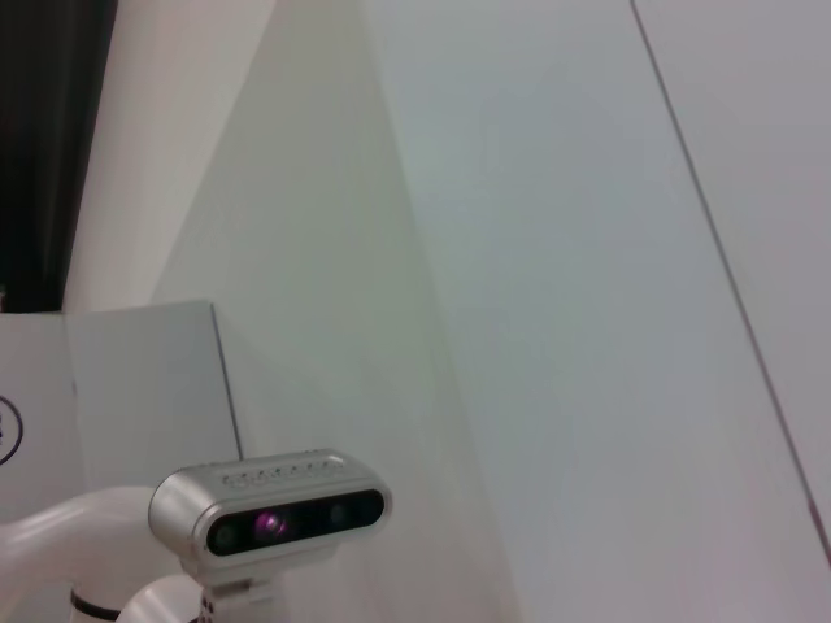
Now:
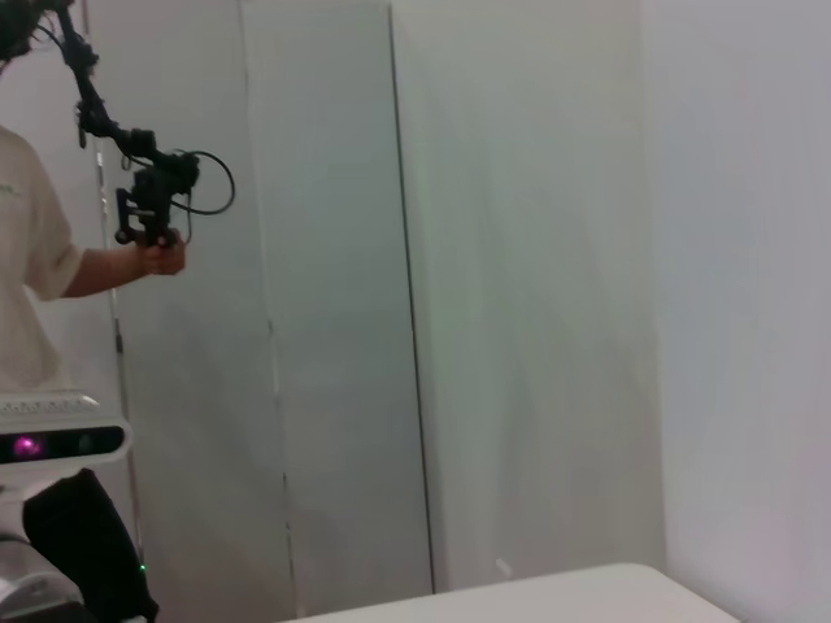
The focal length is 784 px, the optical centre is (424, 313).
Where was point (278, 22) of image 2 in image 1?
[108, 334]
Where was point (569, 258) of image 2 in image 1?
[421, 501]
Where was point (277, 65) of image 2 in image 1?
[108, 373]
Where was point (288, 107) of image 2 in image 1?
[123, 410]
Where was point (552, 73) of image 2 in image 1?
[376, 341]
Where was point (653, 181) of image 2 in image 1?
[477, 412]
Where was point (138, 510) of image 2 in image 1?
out of view
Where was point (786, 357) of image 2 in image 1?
[615, 538]
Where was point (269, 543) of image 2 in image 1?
out of view
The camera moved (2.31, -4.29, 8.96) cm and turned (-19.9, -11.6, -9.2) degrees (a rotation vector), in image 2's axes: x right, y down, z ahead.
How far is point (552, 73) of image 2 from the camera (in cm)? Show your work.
Same point in image 1: (376, 341)
Lens distortion: small
Without the rotation = (376, 341) rotated by (19.9, 11.6, 9.2) degrees = (557, 64)
Shift in y = 64 − 73 = -9 px, too small to triangulate
Depth by eye ≈ 112.8 cm
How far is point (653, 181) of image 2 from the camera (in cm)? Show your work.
Same point in image 1: (477, 412)
Lens distortion: small
Without the rotation = (477, 412) rotated by (19.9, 11.6, 9.2) degrees = (649, 156)
Shift in y = 156 − 181 = -25 px
Pixels from centre = 156 − 313 = -157 px
Depth = (focal length × move down − pixels from centre × move ahead) ÷ shift = (784 × (-4.29) − (-157) × 8.96) ÷ (-25) = (-3363.36 − (-1406.72)) ÷ (-25) = -1956.64 ÷ (-25) = 78.3 cm
